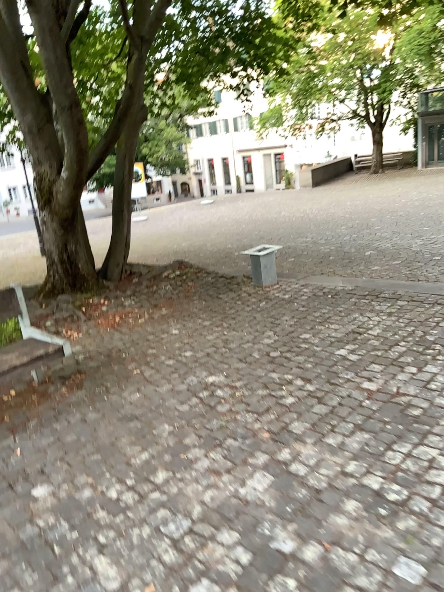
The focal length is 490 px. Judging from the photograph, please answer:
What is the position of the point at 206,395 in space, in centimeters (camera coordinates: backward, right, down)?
(-313, -11, 64)

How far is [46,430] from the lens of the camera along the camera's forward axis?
2.94 metres

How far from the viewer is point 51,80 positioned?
4359 mm

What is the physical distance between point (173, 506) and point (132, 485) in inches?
10.9

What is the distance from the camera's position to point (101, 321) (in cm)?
491

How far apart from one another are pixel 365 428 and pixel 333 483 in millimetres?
467

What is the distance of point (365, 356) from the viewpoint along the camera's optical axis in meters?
3.38

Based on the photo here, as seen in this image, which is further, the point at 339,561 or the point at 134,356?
the point at 134,356

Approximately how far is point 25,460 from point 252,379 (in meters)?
1.44

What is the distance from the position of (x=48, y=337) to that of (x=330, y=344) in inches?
78.4

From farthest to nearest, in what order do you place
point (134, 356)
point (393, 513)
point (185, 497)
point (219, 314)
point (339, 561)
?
point (219, 314) > point (134, 356) > point (185, 497) > point (393, 513) > point (339, 561)

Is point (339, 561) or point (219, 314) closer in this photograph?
point (339, 561)

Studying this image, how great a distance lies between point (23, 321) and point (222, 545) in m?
2.26

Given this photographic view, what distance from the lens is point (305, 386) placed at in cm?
307

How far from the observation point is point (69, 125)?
4473mm

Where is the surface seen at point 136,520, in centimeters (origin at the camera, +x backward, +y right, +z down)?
(-210, -37, 96)

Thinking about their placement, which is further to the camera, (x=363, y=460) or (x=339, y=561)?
(x=363, y=460)

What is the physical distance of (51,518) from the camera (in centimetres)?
218

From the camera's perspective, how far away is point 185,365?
3.64m

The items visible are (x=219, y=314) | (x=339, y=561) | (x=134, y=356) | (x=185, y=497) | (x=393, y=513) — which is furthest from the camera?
(x=219, y=314)

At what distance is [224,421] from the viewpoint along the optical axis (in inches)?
110

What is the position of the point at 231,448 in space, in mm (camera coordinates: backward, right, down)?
(-2514, 43, 788)

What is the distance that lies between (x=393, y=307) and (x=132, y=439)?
103 inches
